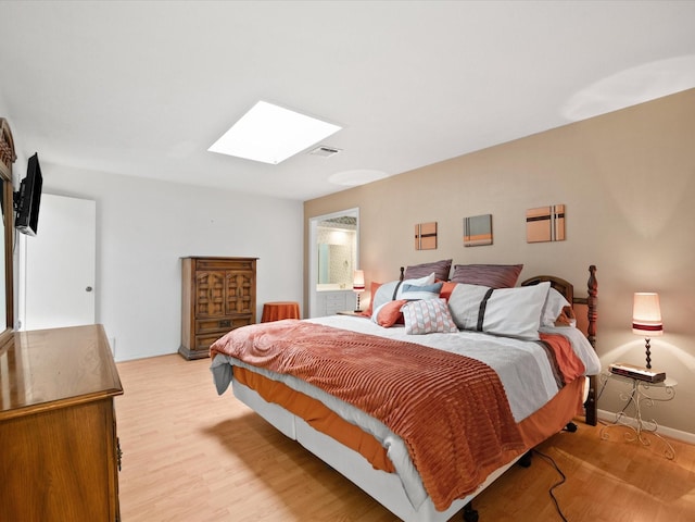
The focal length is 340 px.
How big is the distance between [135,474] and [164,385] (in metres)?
1.64

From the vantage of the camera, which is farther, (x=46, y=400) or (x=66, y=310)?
(x=66, y=310)

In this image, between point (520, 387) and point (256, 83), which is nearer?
point (520, 387)

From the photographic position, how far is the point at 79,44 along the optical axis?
188cm

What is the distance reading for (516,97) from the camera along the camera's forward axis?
8.18ft

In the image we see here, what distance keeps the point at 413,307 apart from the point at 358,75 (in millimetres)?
1730

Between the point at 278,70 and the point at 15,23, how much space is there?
51.2 inches

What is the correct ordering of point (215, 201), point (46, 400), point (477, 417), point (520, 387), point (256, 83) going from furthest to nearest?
point (215, 201) > point (256, 83) > point (520, 387) > point (477, 417) > point (46, 400)

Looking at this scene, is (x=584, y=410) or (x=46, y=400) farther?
(x=584, y=410)

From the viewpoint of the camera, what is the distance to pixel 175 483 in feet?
6.50

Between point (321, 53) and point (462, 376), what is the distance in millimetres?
1909

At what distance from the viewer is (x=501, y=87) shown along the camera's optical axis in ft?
7.72

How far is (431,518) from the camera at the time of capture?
1394 millimetres

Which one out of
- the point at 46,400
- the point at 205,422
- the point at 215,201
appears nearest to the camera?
the point at 46,400

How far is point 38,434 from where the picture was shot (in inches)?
35.9

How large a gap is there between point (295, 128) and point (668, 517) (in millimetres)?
3530

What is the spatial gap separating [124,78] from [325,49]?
135cm

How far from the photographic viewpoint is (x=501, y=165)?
3.43 metres

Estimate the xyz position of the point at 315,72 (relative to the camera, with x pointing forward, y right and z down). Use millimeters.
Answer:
(2154, -201, -1180)

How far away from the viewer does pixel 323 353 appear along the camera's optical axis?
2.06 meters

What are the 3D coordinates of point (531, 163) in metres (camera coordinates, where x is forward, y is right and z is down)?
(3.21, 1.72, -0.91)

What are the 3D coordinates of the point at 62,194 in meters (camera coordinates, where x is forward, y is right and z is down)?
(4.14, -3.43, -0.80)

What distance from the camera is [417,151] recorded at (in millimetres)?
3621
